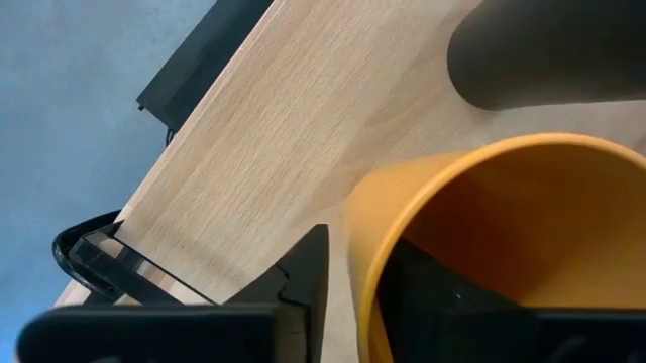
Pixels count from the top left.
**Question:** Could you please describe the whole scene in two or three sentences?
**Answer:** A camera close to a gripper looks down at a light wood-grain surface, with an orange, open-topped, cup-like container in front of the gripper's dark jaws. A dark, rounded object stands near the top right. Beyond the edge of the surface there are some black parts and a blue-grey floor.

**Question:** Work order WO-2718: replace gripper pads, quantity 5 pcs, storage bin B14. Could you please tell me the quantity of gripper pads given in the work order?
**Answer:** 5 pcs

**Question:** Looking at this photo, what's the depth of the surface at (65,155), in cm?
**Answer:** About 108.2 cm.

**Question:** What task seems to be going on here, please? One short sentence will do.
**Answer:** The gripper seems to be grasping, or about to grasp, a container by its rim.

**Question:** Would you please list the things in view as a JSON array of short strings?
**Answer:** ["orange cup-like container", "dark rounded object", "black gripper jaws", "light wood-grain tabletop", "black parts by the table edge", "blue-grey floor"]

